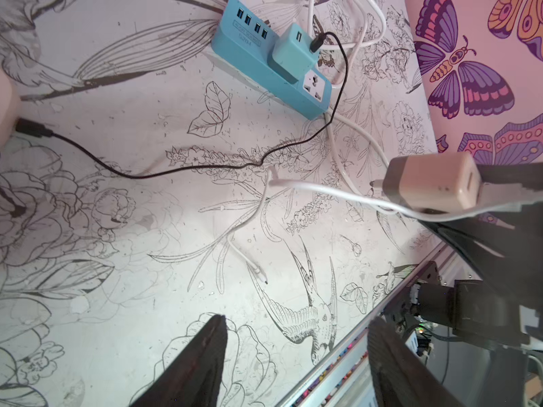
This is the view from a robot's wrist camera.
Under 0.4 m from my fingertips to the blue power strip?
Yes
